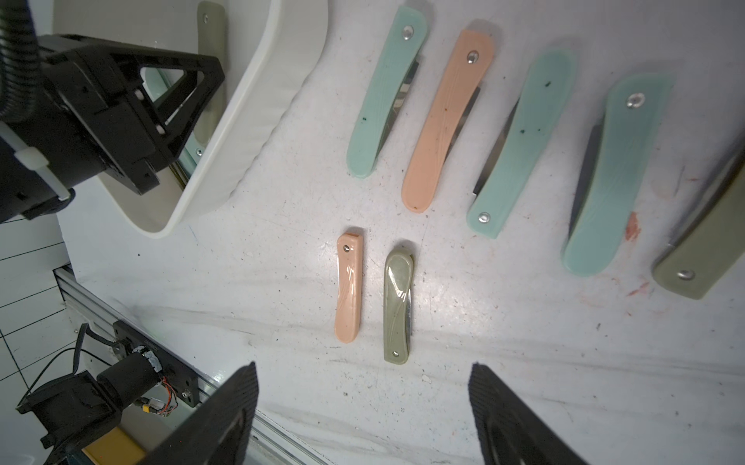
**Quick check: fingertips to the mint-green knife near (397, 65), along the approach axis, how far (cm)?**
Roughly 12.2 cm

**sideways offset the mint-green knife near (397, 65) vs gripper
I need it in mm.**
Right: 20 mm

